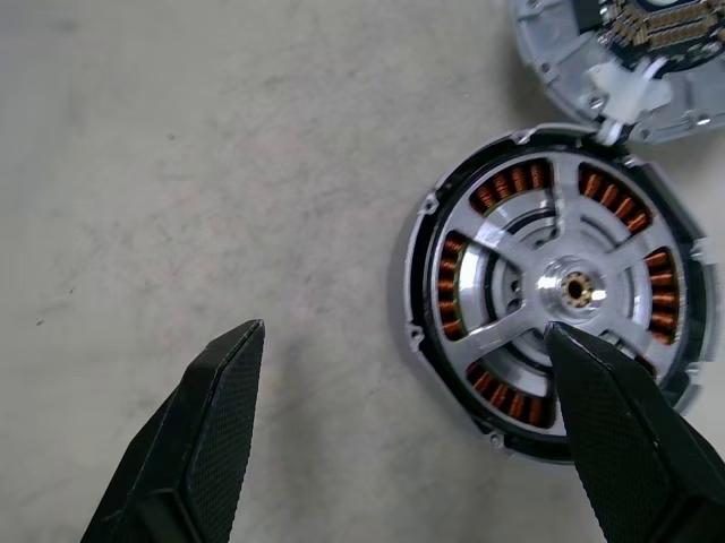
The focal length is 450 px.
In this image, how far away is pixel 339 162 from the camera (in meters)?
0.145

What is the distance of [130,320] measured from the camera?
128 millimetres

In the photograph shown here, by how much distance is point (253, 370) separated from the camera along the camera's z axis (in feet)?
0.314

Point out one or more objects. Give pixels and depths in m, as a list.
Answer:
- spoked rotor [560, 289]: 0.122 m

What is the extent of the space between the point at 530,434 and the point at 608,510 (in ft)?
0.137

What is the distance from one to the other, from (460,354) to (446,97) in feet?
0.292

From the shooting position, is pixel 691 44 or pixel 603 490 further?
pixel 691 44

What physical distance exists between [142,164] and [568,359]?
12.5 cm

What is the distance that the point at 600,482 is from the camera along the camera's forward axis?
79 millimetres

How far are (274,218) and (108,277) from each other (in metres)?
0.050

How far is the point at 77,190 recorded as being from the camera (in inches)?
5.11

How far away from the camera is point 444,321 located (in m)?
0.121

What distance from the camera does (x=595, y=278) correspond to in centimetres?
12.3

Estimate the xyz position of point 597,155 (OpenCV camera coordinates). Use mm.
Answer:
(71, -34, 131)

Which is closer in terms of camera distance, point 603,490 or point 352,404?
point 603,490

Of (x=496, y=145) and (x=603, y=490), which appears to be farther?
(x=496, y=145)

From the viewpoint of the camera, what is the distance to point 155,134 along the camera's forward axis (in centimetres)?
13.4

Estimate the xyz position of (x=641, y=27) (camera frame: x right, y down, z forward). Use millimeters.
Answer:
(82, -70, 128)
